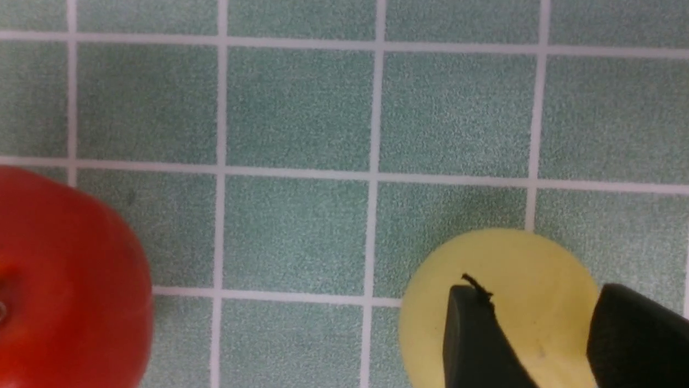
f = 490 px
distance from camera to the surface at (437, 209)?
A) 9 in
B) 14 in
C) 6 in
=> C
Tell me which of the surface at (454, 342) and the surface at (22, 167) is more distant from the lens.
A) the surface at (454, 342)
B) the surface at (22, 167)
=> B
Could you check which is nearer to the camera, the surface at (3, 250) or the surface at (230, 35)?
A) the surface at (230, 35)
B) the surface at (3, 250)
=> B
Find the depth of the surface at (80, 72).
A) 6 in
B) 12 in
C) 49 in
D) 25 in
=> A
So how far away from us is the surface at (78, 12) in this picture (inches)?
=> 6 in
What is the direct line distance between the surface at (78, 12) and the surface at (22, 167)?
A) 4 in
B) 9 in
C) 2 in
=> C
